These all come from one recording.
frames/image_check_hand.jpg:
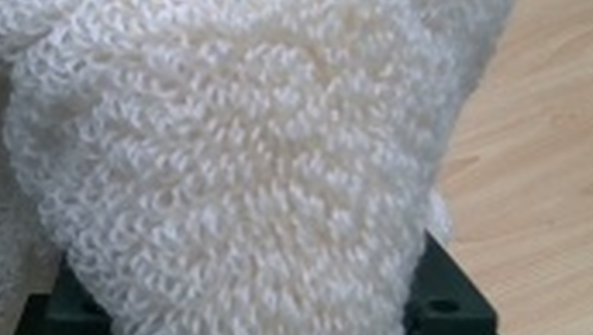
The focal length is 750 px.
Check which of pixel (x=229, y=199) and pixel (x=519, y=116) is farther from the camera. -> Pixel (x=519, y=116), it's more distant.
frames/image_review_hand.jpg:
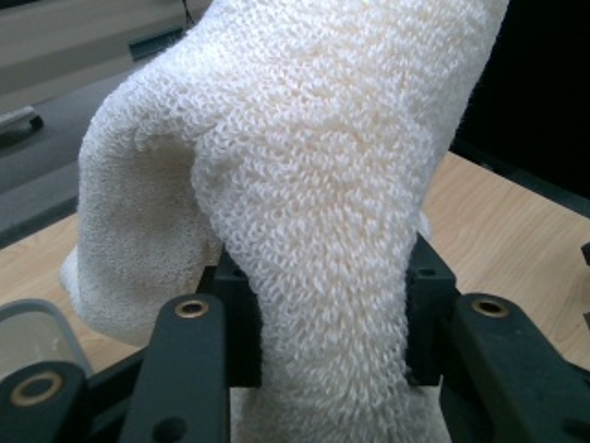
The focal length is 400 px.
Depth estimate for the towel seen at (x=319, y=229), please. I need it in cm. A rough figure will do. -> Around 7 centimeters.
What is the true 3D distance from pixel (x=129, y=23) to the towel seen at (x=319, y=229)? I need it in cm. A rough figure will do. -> Somewhere around 150 centimeters.
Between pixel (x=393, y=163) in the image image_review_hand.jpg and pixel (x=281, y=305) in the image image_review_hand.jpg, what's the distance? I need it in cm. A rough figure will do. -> 3 centimeters or so.
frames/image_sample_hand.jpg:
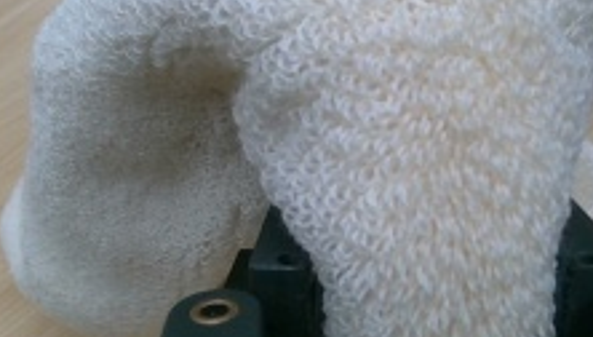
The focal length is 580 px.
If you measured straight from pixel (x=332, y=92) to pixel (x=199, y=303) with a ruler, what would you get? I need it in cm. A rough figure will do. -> My estimate is 3 centimeters.
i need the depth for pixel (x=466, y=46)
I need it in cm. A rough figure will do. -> It's roughly 7 centimeters from the lens.
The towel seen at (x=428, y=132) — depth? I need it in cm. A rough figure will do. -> I'd estimate 7 centimeters.
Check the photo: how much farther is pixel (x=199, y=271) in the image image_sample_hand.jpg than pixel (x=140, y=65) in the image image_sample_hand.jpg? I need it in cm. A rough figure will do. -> I'd say 4 centimeters.
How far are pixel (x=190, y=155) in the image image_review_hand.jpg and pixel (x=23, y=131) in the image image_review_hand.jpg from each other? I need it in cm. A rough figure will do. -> Roughly 205 centimeters.
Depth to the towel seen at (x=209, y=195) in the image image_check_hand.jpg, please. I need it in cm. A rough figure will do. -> It's 7 centimeters away.
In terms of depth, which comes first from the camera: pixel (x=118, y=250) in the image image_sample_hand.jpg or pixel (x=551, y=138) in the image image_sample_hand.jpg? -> Pixel (x=551, y=138) in the image image_sample_hand.jpg is closer to the camera.
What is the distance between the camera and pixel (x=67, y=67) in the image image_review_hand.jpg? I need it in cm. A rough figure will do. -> Around 125 centimeters.
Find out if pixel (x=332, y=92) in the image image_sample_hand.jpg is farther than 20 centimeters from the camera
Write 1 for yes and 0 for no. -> 0
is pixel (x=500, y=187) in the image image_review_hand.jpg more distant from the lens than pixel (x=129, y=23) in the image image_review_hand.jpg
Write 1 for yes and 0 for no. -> 0
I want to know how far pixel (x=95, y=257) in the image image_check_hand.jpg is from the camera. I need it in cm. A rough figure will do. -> Around 8 centimeters.
